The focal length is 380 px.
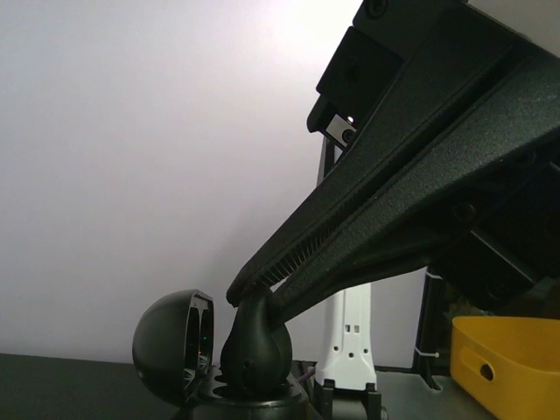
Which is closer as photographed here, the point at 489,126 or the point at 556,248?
the point at 489,126

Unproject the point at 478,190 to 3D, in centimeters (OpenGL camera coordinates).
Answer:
(5.2, 0.5, -10.5)

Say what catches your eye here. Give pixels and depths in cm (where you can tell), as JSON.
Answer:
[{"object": "black earbud", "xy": [255, 350], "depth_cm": 8.0}, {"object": "white stand", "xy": [346, 337], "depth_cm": 44.7}, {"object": "black charging case", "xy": [249, 404]}, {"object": "yellow bin", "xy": [529, 367]}]

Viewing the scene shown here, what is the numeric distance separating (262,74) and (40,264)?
559 millimetres

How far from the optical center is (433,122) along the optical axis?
0.281 feet

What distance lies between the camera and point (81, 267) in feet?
2.314

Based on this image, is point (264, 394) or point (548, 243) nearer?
point (264, 394)

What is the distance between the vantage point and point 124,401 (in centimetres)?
59.1

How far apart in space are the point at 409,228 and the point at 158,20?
28.07 inches

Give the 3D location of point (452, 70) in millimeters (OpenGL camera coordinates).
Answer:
(38, 31, -88)

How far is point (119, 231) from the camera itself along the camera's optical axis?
27.79 inches

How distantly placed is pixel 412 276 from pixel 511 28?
0.738 meters

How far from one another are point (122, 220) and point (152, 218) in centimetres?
5.9

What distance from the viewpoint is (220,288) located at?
2.414 feet

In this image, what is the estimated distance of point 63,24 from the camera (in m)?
0.657

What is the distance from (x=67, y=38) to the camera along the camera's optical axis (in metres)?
0.660

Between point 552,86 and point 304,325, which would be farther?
point 304,325

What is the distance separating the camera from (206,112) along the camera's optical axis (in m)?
0.698
